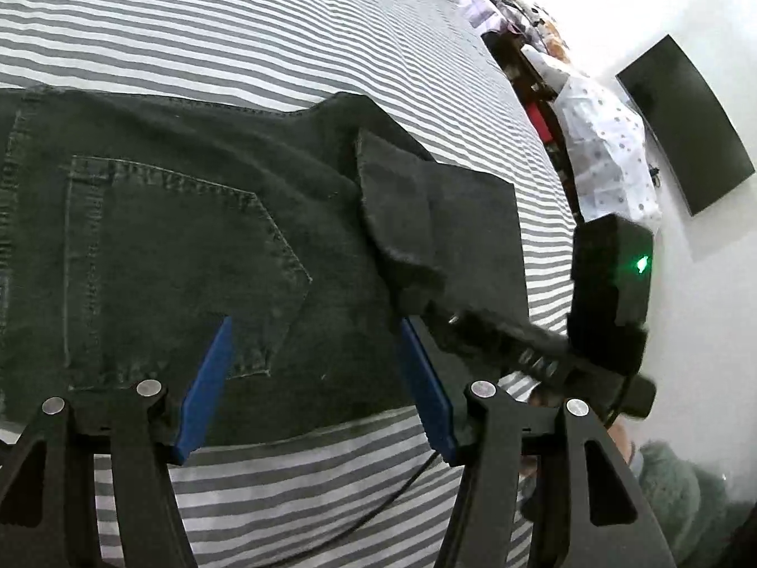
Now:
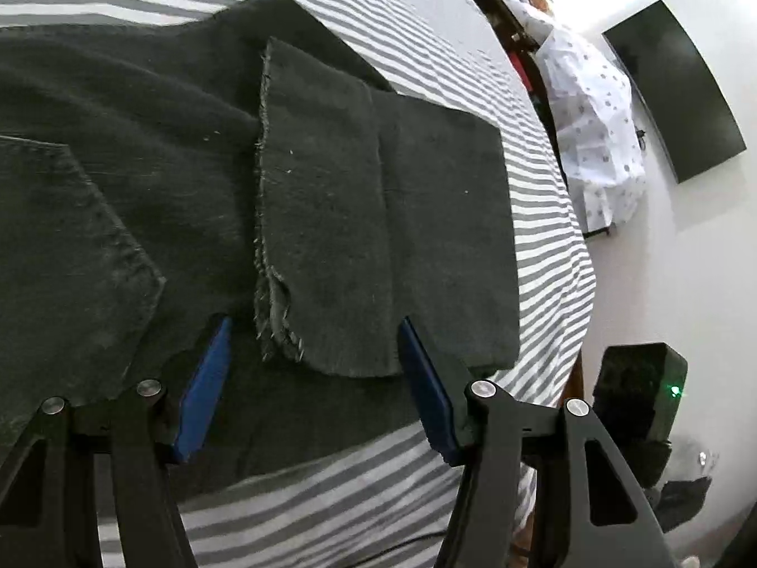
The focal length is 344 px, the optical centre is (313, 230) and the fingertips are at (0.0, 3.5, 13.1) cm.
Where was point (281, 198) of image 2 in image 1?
[373, 237]
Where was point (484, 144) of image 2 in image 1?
[502, 196]
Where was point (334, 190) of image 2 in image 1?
[401, 233]
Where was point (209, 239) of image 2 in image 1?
[334, 257]
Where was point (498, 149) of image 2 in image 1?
[512, 200]
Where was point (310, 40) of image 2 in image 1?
[382, 128]
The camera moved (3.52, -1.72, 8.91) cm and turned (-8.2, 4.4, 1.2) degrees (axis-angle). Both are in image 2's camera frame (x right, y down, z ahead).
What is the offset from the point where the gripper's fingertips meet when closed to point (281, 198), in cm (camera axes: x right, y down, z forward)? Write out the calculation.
In image 1: (373, 237)
Lens distortion: small
Corrected for the turn = (373, 237) rotated by (8.2, -4.4, -1.2) degrees = (346, 187)
Shift in x = 346 - 281 = 65 px
Pixels from centre = 346 - 313 = 33 px
Depth = (focal length * move right - pixels from centre * move ahead) / shift = (344 * 3.52 - 33 * 8.91) / 65 = (1210.88 - 294.03) / 65 = 916.85 / 65 = 14.1 cm
Right of the camera = (x - centre x) * depth / focal length = (281 - 313) * 14.1 / 344 = -1.3 cm
Down from the camera = (y - centre y) * depth / focal length = (198 - 230) * 14.1 / 344 = -1.3 cm
From the fingertips = (right, down, depth) - fingertips = (-1.3, -1.3, 14.1) - (0.0, 3.5, 13.1) = (-1.3, -4.8, 1.0) cm
Between the fingers? no
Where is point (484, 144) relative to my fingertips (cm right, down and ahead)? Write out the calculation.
In image 1: (502, 196)
Lens distortion: too large to triangulate
Depth ~ 27.0 cm
Right of the camera ~ 15.1 cm
Down from the camera ~ -7.6 cm
From the fingertips = (right, down, depth) - fingertips = (15.1, -7.6, 27.0) - (0.0, 3.5, 13.1) = (15.1, -11.1, 13.9) cm
Between the fingers? no
